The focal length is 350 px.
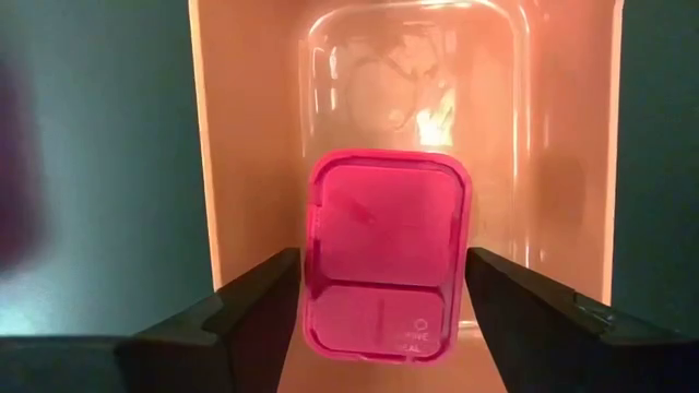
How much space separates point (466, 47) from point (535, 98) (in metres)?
0.04

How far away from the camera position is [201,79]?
9.9 cm

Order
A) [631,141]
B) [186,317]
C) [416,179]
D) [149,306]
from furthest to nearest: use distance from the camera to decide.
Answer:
[149,306], [631,141], [416,179], [186,317]

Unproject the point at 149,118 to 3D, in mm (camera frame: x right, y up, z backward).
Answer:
(-108, 43, -186)

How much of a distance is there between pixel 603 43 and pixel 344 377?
17.2cm

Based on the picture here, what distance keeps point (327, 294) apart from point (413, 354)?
31mm

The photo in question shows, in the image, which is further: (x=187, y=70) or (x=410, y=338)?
(x=187, y=70)

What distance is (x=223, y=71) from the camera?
0.11 metres

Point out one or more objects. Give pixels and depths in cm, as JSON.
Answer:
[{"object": "red tub", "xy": [384, 257], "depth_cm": 10.2}, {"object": "lid", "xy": [327, 272], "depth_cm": 10.3}]

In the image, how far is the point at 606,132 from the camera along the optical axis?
0.13m

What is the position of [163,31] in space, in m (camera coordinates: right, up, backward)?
(-0.098, 0.087, -0.181)

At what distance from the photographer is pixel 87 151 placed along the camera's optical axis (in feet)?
0.62

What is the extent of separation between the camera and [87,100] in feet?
0.61

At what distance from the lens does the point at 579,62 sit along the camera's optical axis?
143mm

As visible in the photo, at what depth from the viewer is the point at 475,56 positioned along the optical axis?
0.563ft

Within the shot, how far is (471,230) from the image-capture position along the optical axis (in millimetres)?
180

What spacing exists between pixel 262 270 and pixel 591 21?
151mm

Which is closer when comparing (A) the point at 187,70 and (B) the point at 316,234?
(B) the point at 316,234
